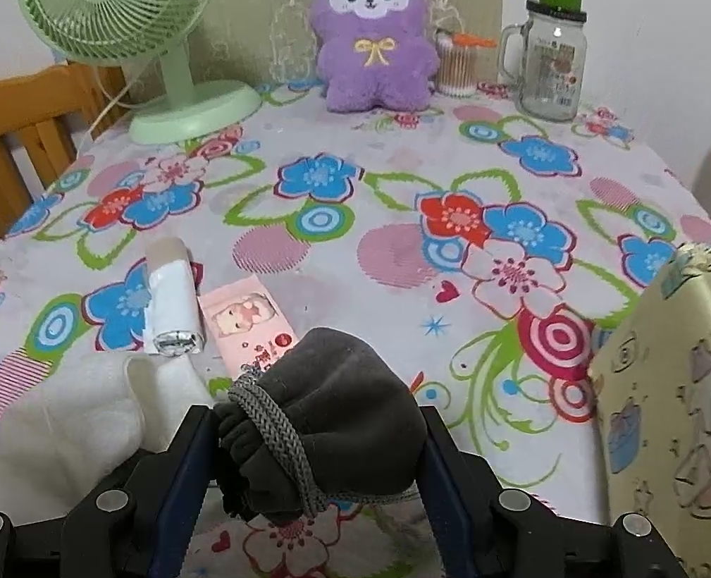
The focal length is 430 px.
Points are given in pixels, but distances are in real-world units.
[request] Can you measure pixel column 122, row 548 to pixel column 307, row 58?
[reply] 0.613 metres.
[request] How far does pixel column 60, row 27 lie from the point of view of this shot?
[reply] 0.298 metres.
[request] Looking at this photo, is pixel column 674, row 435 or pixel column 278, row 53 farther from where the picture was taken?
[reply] Pixel column 278, row 53.
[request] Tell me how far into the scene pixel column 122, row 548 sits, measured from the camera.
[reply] 0.061 metres.
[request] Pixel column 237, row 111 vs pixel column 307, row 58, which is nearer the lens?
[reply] Pixel column 237, row 111.
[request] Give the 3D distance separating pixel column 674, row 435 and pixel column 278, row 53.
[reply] 0.612 metres.
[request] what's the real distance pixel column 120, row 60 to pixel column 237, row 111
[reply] 0.153 metres.
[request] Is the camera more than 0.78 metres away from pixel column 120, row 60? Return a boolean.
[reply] False
